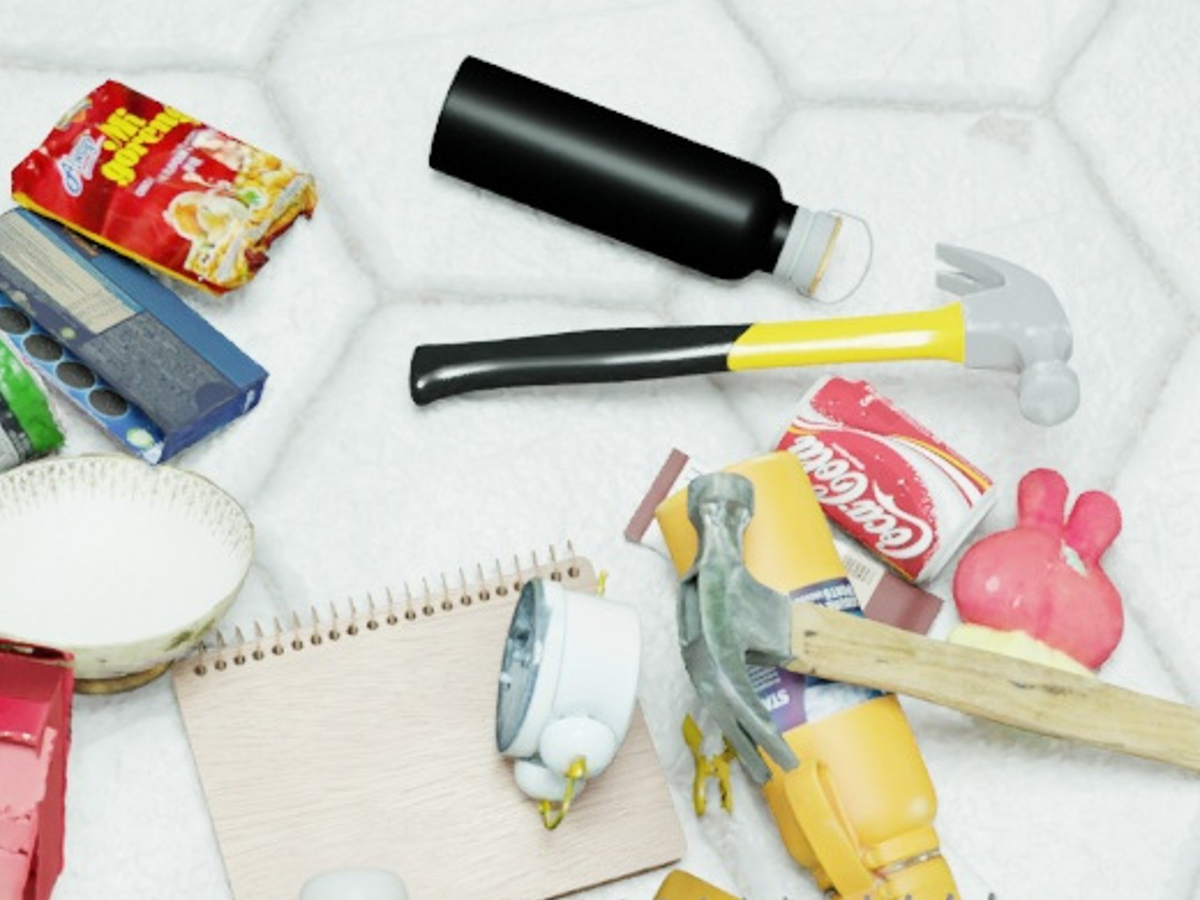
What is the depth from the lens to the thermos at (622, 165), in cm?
109.0
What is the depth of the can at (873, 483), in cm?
105.4
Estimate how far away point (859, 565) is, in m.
1.05
